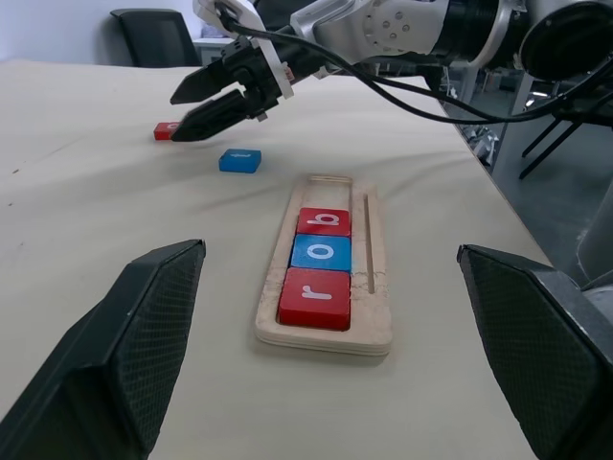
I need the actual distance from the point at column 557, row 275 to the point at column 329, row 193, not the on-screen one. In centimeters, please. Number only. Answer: 20.6
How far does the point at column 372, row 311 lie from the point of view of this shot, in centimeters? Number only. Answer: 16.3
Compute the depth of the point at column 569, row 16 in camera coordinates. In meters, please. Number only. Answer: 0.246
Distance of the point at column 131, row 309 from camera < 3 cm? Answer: No.
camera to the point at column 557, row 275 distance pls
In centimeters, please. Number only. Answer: 7.2
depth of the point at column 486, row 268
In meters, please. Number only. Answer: 0.087
